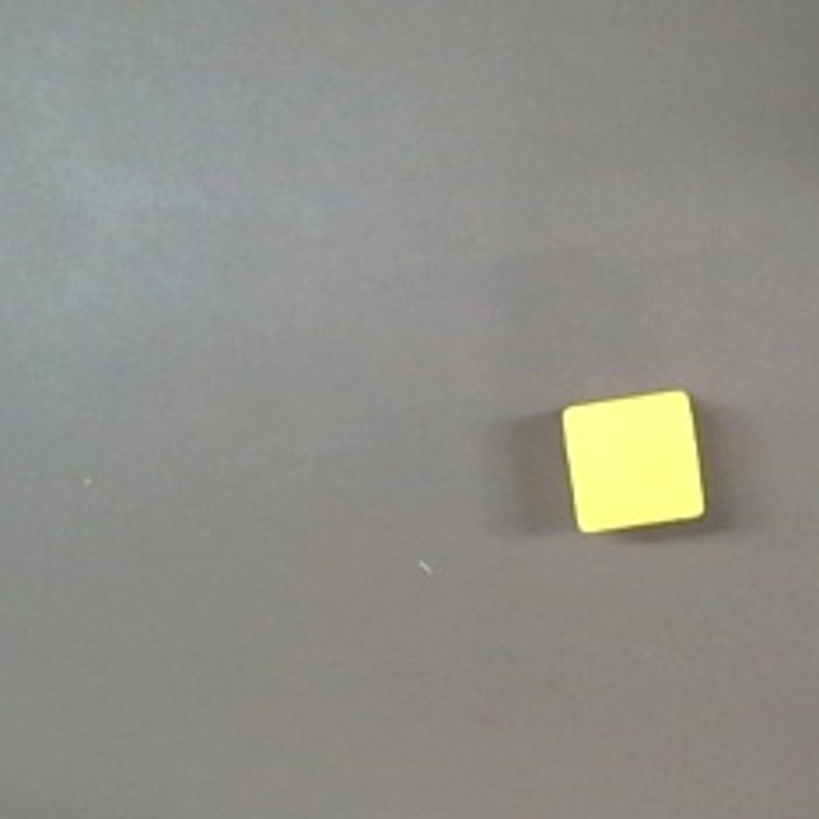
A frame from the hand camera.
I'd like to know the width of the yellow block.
0.049m

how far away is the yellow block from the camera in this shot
0.526m

